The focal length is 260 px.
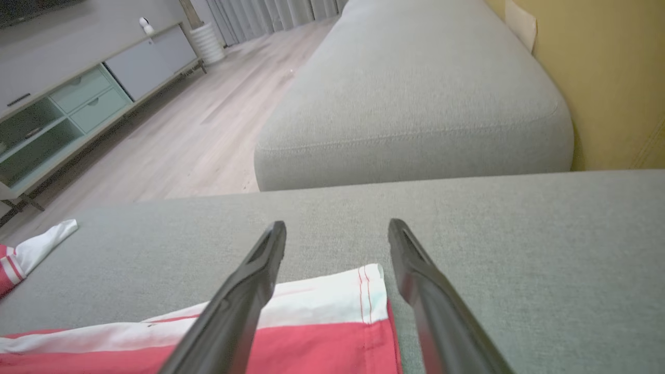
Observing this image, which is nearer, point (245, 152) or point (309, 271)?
point (309, 271)

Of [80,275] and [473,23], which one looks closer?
[80,275]

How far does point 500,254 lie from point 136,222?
1.464ft

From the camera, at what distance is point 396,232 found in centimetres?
9.8

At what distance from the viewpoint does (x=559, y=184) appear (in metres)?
0.237

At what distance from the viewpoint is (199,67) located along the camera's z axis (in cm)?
288.6

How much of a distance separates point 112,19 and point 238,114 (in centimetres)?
183.6

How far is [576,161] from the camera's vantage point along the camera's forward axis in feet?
1.277

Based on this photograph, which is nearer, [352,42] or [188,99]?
[352,42]

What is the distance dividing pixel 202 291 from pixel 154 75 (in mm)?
2664

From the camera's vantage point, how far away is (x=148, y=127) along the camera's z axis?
1.963 metres

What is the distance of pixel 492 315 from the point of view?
0.161m

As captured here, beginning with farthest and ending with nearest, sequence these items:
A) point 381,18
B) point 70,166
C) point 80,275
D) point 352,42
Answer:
point 70,166 → point 381,18 → point 352,42 → point 80,275

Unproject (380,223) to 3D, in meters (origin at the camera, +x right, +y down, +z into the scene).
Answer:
(0.045, 0.015, 0.244)

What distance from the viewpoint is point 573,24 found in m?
0.378

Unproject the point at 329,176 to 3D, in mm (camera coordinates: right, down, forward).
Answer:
(-7, -56, 465)

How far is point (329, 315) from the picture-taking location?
0.173 meters

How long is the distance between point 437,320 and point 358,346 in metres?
0.106

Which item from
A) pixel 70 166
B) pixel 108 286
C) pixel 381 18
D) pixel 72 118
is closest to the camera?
pixel 108 286

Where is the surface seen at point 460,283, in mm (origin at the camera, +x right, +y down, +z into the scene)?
(90, 54, 180)

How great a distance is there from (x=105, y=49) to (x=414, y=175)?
3.014 meters

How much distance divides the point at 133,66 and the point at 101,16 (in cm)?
67.6

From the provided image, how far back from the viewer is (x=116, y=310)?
24.7 centimetres
